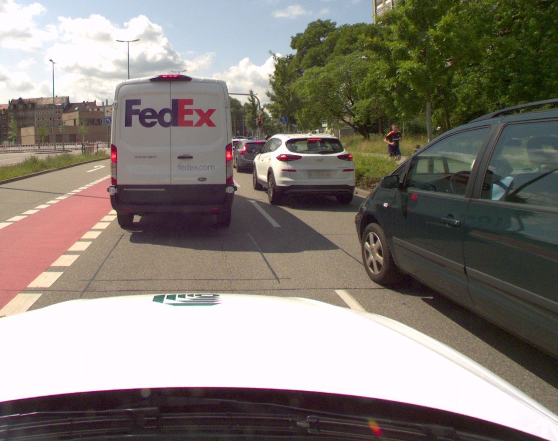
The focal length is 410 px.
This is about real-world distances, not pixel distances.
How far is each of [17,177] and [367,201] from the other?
1393 centimetres

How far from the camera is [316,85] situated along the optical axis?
36308mm

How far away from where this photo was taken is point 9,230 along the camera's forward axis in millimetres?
6312

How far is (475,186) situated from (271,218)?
5022 millimetres

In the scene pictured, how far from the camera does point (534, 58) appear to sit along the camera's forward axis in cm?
1919

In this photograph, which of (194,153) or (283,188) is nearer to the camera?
(194,153)

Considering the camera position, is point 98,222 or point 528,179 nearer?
point 528,179

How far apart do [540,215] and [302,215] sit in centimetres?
595

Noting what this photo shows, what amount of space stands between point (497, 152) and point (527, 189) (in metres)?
0.37

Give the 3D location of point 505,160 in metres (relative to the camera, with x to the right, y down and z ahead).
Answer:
(1.63, -0.48, 3.54)

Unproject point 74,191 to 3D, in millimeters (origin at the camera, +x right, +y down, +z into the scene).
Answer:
(-5946, -702, 11052)

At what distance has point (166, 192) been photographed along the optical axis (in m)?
6.02

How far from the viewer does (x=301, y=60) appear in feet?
217

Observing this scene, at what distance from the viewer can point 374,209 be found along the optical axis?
4801mm

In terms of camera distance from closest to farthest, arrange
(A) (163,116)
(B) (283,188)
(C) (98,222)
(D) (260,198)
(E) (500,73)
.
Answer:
(A) (163,116), (C) (98,222), (B) (283,188), (D) (260,198), (E) (500,73)

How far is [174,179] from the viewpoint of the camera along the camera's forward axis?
612 centimetres

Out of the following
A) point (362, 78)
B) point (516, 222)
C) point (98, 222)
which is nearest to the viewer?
point (516, 222)

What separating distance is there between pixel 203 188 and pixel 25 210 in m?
4.72

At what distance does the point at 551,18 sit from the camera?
62.0 feet

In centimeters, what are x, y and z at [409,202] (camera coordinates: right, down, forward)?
(108, -18, 401)

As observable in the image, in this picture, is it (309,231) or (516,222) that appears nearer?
(516,222)

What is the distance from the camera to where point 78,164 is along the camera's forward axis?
2144 centimetres

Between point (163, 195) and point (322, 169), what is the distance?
4257 millimetres
